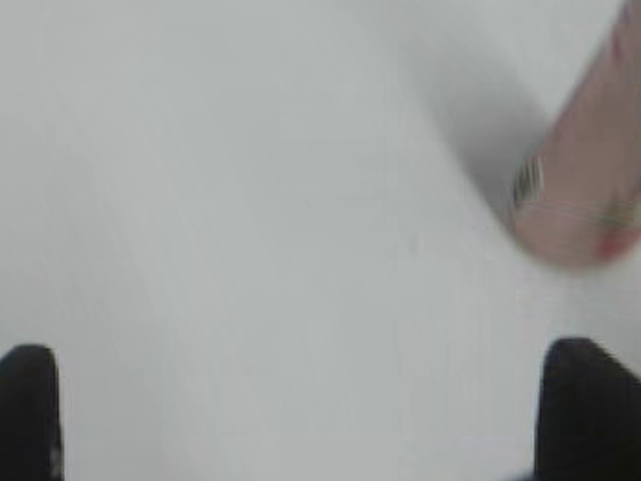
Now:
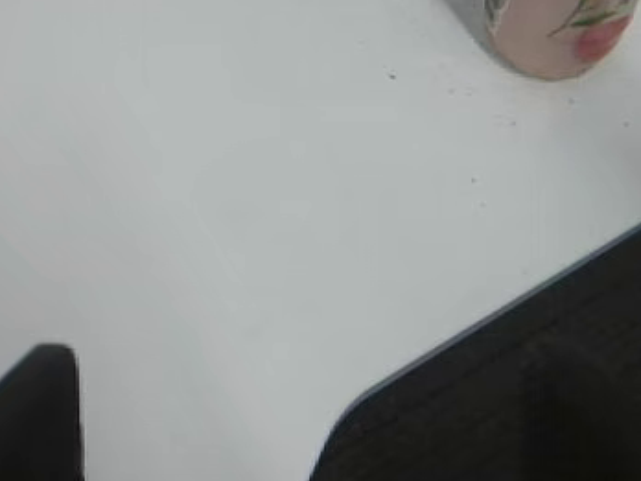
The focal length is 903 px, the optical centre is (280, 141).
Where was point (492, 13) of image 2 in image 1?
[518, 200]
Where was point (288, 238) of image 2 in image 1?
[295, 396]
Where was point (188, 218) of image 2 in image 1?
[202, 360]
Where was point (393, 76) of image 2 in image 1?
[417, 246]
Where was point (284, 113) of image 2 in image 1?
[308, 267]
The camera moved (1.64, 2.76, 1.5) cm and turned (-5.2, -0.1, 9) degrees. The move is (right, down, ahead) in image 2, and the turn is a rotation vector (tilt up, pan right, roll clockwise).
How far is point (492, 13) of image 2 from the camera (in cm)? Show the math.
Same point in image 1: (518, 200)
Lens distortion: small
With the camera's turn undone = (518, 200) rotated by (5.2, 0.1, -9) degrees = (520, 80)
Parallax in y = 80 - 13 = 67 px
Pixels from centre = 80 - 141 = -61 px
Depth = (focal length * move down - pixels from centre * move ahead) / parallax = (903 * 2.76 - (-61) * 1.5) / 67 = (2492.28 - (-91.5)) / 67 = 2583.78 / 67 = 38.6 cm
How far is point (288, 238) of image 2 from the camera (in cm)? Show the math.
Same point in image 1: (295, 396)
Lens distortion: small
With the camera's turn undone = (295, 396) rotated by (5.2, 0.1, -9) degrees = (329, 304)
Parallax in y = 304 - 238 = 66 px
Pixels from centre = 304 - 141 = 163 px
Depth = (focal length * move down - pixels from centre * move ahead) / parallax = (903 * 2.76 - 163 * 1.5) / 66 = (2492.28 - 244.5) / 66 = 2247.78 / 66 = 34.1 cm
